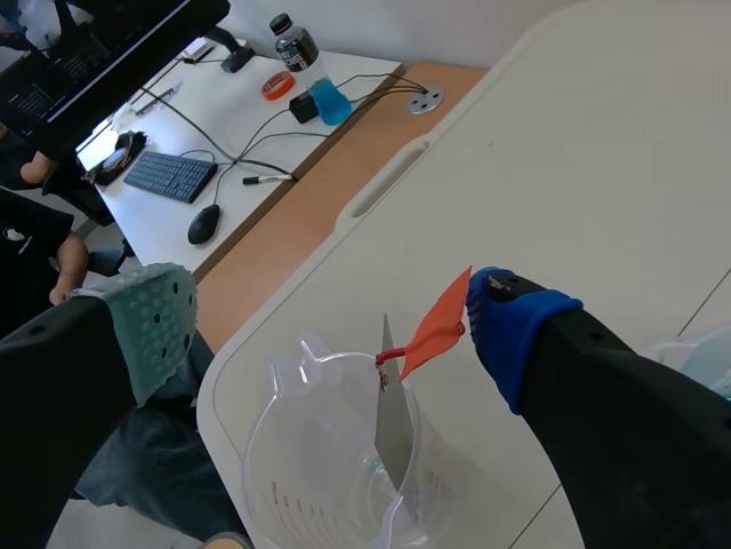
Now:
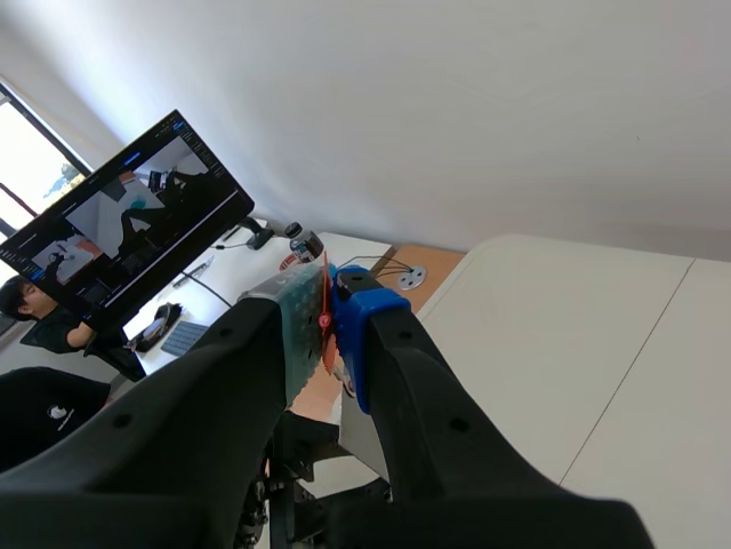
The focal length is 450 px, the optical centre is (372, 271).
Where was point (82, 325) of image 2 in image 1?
[36, 157]
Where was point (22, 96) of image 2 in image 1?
out of view
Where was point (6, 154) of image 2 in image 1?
out of view
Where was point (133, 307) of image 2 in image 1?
[85, 126]
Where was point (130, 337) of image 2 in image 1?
[88, 168]
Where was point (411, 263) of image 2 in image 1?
[425, 84]
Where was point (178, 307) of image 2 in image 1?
[142, 136]
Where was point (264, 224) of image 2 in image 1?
[243, 43]
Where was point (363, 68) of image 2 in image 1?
out of view
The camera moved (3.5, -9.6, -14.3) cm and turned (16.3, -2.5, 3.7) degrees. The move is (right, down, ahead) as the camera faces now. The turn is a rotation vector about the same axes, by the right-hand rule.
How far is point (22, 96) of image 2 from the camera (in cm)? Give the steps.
In image 1: out of view, so can't triangulate
Depth ~ 258.7 cm
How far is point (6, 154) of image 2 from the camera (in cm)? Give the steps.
In image 1: out of view, so can't triangulate
Depth ~ 275.1 cm
